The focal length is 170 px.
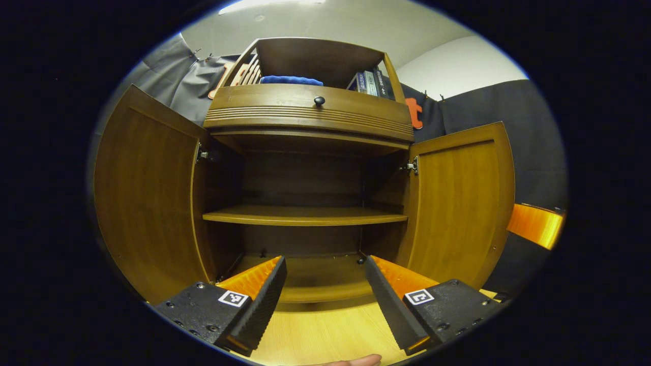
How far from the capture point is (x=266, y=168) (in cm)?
64.0

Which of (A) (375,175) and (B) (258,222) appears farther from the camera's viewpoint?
(A) (375,175)

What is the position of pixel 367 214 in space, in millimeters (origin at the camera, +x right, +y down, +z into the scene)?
(125, 94, 456)

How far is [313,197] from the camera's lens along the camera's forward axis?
683 mm

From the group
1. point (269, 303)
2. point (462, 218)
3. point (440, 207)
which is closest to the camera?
point (269, 303)

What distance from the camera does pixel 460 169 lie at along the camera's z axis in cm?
23.9

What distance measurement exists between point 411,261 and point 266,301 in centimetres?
41.6

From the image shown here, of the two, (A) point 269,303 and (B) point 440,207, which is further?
(B) point 440,207

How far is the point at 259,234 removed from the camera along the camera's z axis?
64.8cm

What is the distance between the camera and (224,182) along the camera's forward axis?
428mm

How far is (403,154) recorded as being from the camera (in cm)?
41.5

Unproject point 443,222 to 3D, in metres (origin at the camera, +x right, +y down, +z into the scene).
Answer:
(0.255, 0.091, 0.275)

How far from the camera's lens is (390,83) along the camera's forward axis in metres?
0.47

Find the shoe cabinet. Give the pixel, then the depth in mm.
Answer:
(310, 114), 324 mm

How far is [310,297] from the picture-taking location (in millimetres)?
368

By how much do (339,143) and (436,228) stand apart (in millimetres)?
330

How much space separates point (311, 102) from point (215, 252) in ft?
1.64

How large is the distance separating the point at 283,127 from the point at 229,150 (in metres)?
0.25
